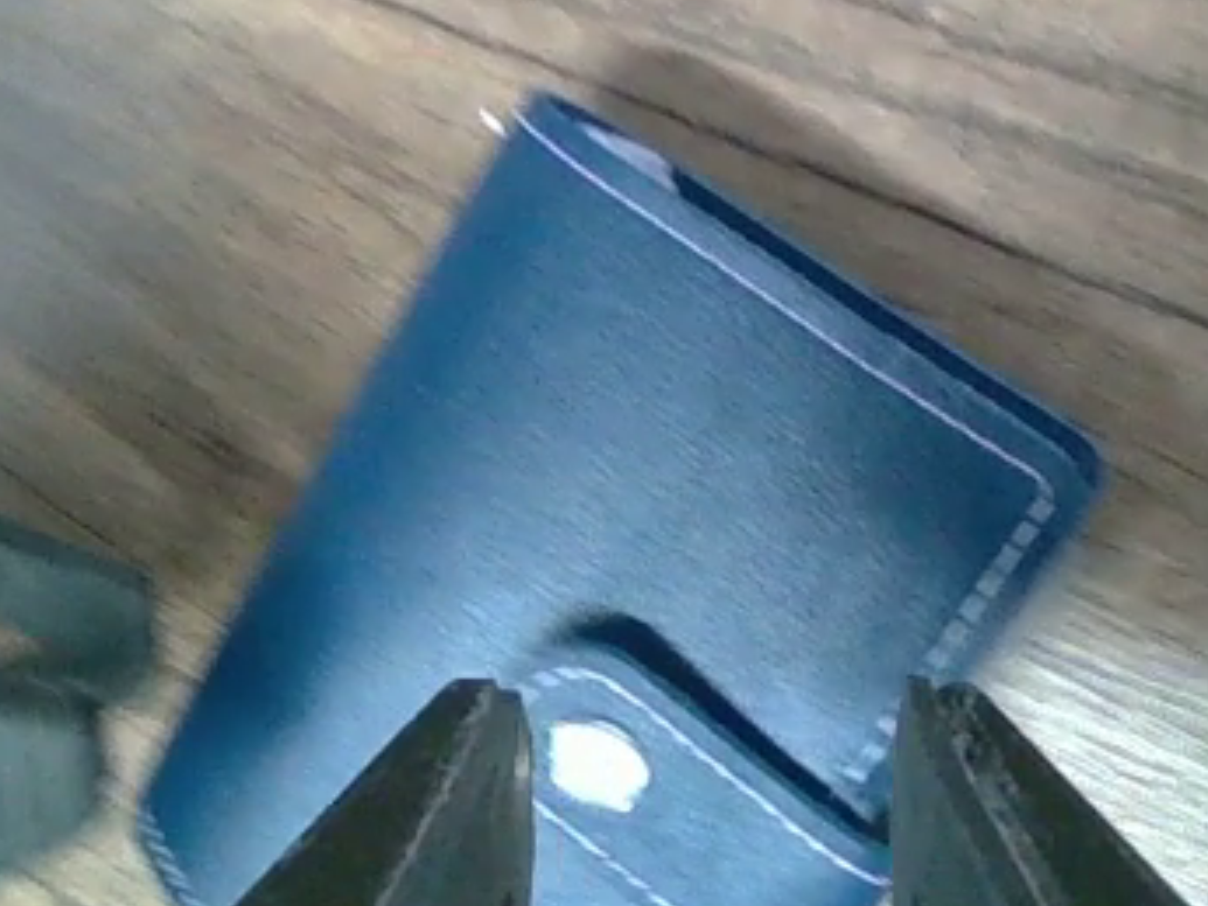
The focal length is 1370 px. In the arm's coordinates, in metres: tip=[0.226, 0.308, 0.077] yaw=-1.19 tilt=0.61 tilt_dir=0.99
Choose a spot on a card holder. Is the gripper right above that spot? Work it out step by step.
Card holder: at (653, 480)
Spot straight below the gripper: (866, 647)
Offset right in the picture ≈ -0.022 m
Offset up in the picture ≈ 0.016 m
Picture right, in the arm's axes = (cos(yaw), sin(yaw)) = (cos(-1.19), sin(-1.19)) = (0.372, -0.928)
Picture up, in the arm's axes = (-sin(yaw), cos(yaw)) = (0.928, 0.372)
Move = offset right × picture right + offset up × picture up = -0.022 × (0.372, -0.928) + 0.016 × (0.928, 0.372) = (0.007, 0.026) m
New position = tip + move = (0.226, 0.308) + (0.007, 0.026) = (0.233, 0.334) m
Length of the move = √(0.007² + 0.026²) = 0.027 m
Lined up (within 0.02 m)? 0.027 ≥ 0.02, so no
